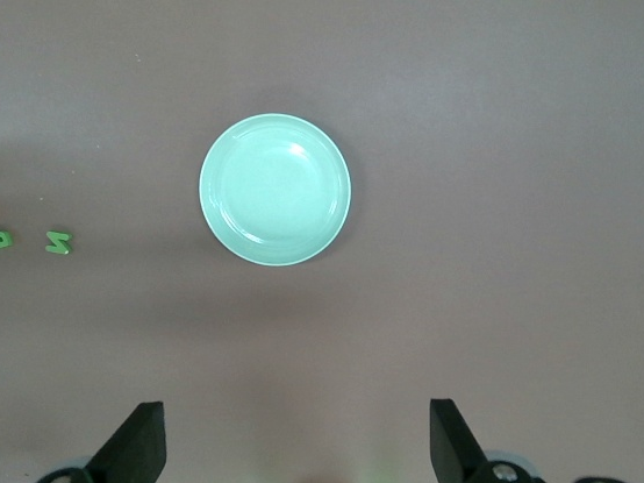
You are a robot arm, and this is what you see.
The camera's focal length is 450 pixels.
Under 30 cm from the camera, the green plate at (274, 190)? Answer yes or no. No
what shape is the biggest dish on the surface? round, like a circle
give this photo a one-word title plate
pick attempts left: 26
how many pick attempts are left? 26 attempts
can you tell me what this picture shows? a mint green plate on a plain greyish surface, with a couple of small green letter-like pieces at the left and two dark gripper fingers at the bottom.
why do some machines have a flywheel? it stores spinning energy so the machine runs more smoothly.
